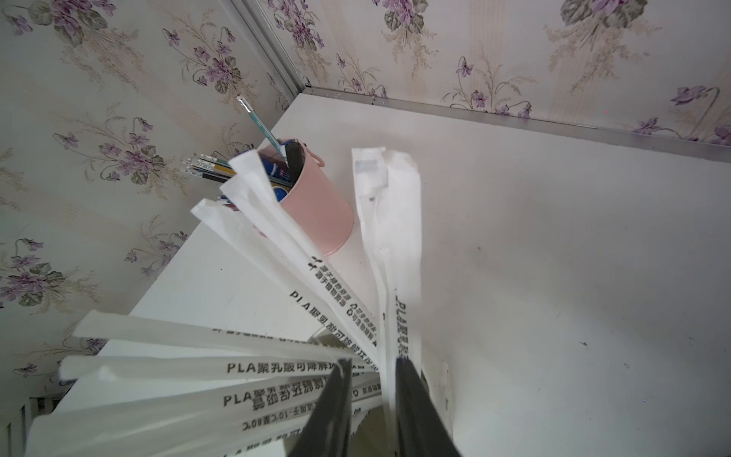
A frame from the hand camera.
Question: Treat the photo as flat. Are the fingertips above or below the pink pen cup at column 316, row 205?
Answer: Below.

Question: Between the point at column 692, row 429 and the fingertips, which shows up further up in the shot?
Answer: The fingertips.

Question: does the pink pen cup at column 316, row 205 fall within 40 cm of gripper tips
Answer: Yes.

